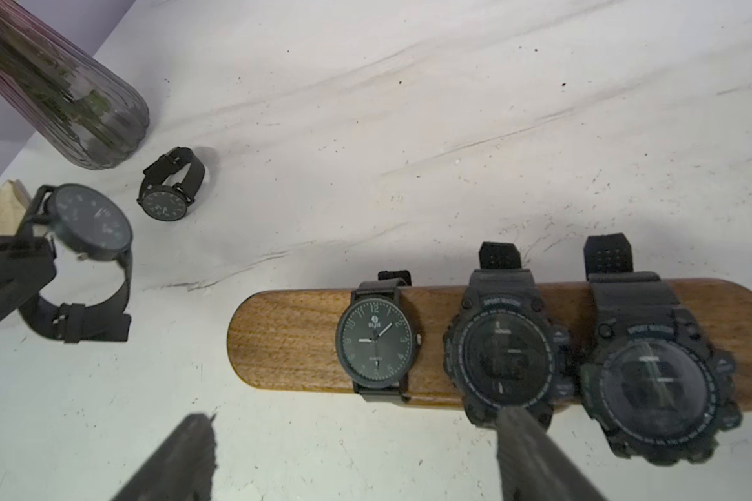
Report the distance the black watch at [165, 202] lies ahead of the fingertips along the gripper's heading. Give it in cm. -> 29.2 centimetres
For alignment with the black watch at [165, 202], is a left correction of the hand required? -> yes
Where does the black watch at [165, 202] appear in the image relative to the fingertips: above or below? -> above
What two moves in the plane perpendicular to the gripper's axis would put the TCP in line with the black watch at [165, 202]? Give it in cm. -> 17.4 centimetres left, then 10.4 centimetres down
